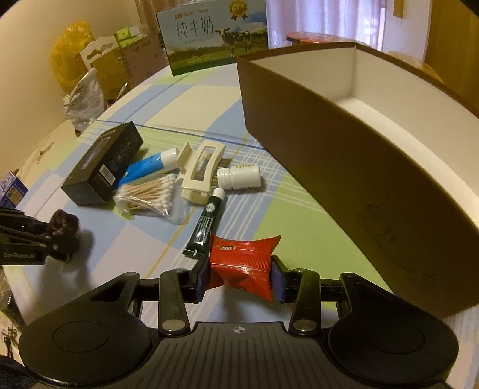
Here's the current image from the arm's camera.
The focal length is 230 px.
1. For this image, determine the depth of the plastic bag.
91 centimeters.
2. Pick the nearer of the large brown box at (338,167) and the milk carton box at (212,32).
The large brown box.
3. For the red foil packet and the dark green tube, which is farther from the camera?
The dark green tube.
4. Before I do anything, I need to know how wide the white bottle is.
3 centimeters.
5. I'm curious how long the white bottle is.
5 centimeters.
